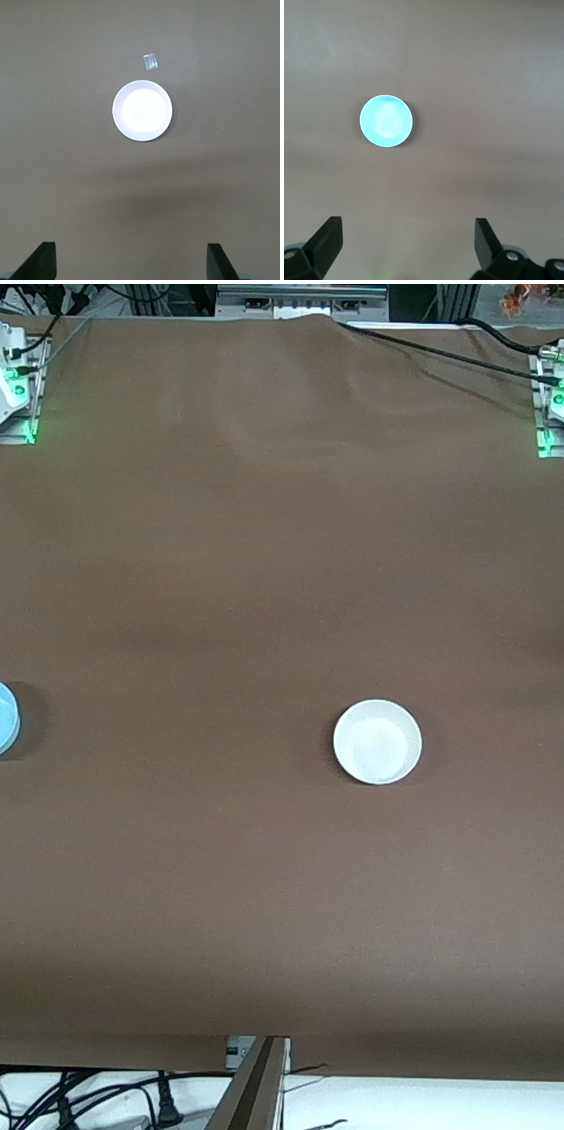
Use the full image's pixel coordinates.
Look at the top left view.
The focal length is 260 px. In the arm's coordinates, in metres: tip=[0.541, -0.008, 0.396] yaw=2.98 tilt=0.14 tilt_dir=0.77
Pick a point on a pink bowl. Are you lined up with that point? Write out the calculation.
Pink bowl: at (141, 111)
Going straight down, the gripper lands at: (159, 143)
Gap right in the picture ≈ -0.037 m
Gap up in the picture ≈ 0.069 m
Picture right, in the arm's axes = (cos(yaw), sin(yaw)) = (cos(2.98), sin(2.98)) = (-0.987, 0.161)
Picture up, in the arm's axes = (-sin(yaw), cos(yaw)) = (-0.161, -0.987)
Move = gap right × picture right + gap up × picture up = -0.037 × (-0.987, 0.161) + 0.069 × (-0.161, -0.987) = (0.025, -0.074) m
New position = tip + move = (0.541, -0.008) + (0.025, -0.074) = (0.566, -0.082) m
Length of the move = √(0.025² + (-0.074)²) = 0.078 m
Lined up (within 0.02 m)? 0.078 ≥ 0.02, so no
